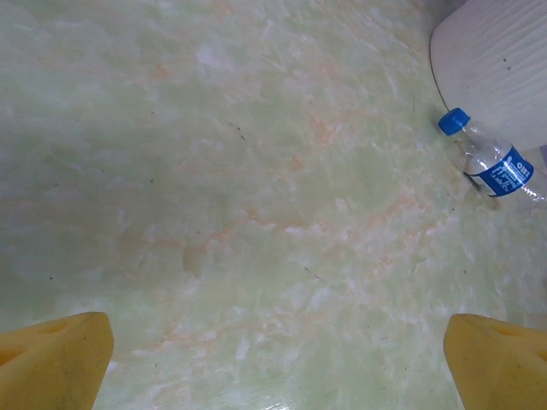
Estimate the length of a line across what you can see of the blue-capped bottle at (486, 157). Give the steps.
Physical span ≈ 15.7 cm
Endpoints: (445, 115), (536, 208)
Span in the image = √((536 - 445)² + (208 - 115)²) = 130 px
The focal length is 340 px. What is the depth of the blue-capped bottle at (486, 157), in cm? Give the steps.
Depth = focal length × physical span / span in the image = 340 × 15.7 / 130 = 41.1 cm
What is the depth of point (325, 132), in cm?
30.6
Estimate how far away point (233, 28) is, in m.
0.279
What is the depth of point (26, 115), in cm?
18.3
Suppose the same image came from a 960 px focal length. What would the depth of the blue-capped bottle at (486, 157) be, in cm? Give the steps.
Depth = focal length × physical span / span in the image = 960 × 15.7 / 130 = 115.9 cm
